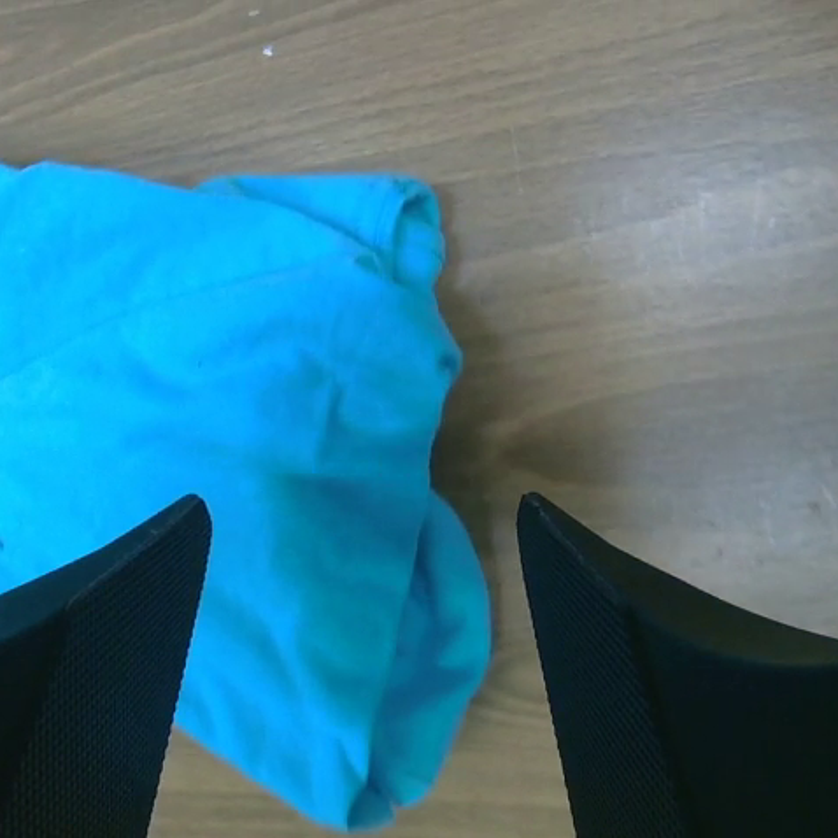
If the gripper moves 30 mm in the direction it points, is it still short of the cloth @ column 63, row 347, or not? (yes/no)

Yes.

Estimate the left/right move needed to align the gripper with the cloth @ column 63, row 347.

Left: 8.2 cm.

